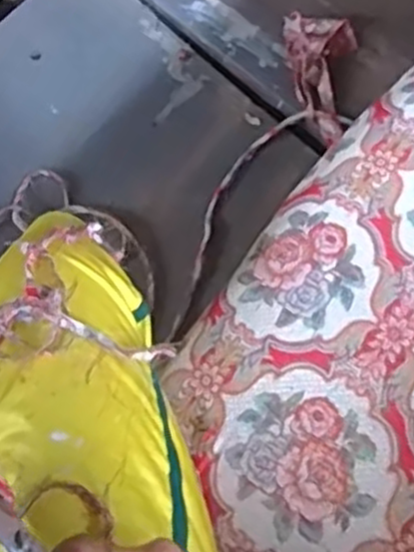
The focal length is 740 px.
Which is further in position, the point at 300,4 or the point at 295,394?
the point at 300,4

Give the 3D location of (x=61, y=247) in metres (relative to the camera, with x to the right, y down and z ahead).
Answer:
(-0.116, -0.023, 0.582)

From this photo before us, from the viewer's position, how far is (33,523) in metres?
0.47

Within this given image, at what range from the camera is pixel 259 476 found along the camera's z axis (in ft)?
1.89

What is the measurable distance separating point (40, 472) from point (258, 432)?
173 mm

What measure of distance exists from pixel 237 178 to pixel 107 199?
20.0 cm

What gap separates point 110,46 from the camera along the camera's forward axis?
1.14 metres

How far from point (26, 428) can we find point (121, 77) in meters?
0.75

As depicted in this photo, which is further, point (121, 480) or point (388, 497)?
point (388, 497)

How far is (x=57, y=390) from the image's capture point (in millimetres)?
515

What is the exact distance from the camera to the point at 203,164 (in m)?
1.11

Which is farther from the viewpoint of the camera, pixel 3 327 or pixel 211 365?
pixel 211 365

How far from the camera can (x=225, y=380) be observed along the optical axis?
0.60 metres

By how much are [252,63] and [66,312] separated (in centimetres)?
72.0

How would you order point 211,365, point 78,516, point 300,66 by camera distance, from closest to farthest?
point 78,516 < point 211,365 < point 300,66

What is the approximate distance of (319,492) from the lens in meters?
0.56

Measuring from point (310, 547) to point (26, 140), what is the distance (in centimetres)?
74.6

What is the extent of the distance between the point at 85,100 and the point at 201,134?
188mm

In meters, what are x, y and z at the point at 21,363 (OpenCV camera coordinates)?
(-0.132, 0.062, 0.525)

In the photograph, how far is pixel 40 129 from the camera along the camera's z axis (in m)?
1.09

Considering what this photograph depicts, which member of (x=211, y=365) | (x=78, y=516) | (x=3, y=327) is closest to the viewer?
(x=78, y=516)

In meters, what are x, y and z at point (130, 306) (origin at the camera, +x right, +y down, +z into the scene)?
(-0.064, 0.025, 0.616)

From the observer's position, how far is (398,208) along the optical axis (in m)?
0.62
